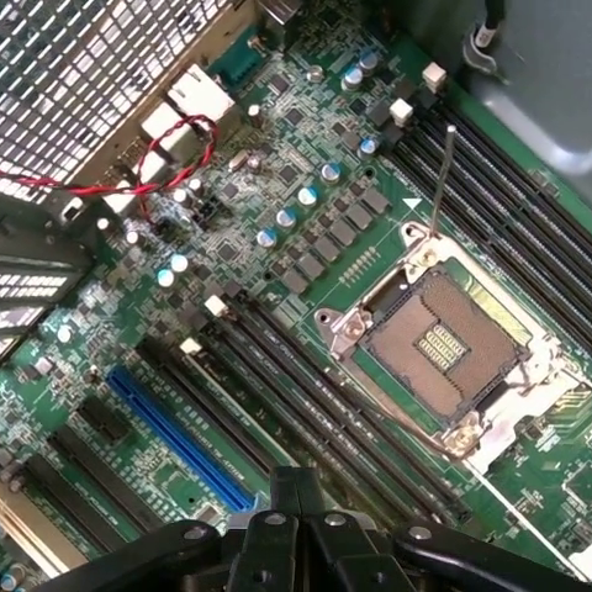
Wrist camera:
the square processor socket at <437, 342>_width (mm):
58
